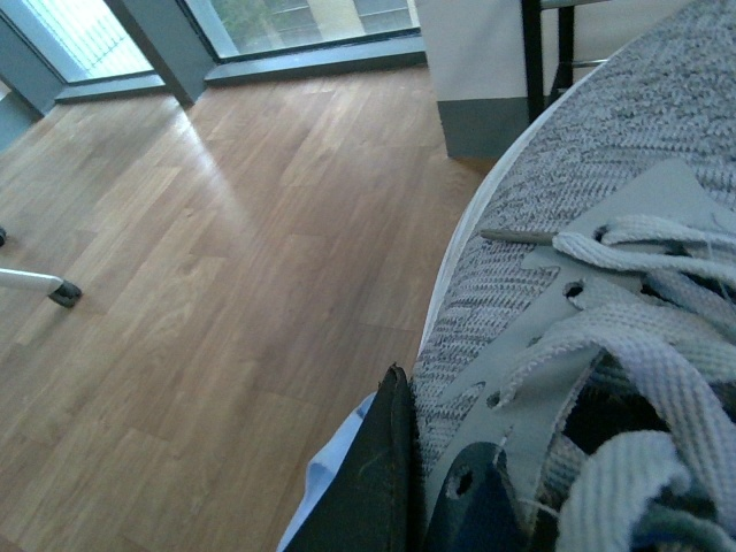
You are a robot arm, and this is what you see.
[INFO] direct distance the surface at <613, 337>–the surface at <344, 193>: 91 centimeters
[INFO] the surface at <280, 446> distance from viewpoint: 65 centimeters
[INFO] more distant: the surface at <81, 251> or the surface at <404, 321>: The surface at <81, 251>
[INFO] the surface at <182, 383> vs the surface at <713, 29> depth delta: 67 centimeters
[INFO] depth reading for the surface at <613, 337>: 6 centimeters
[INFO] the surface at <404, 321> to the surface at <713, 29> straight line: 60 centimeters
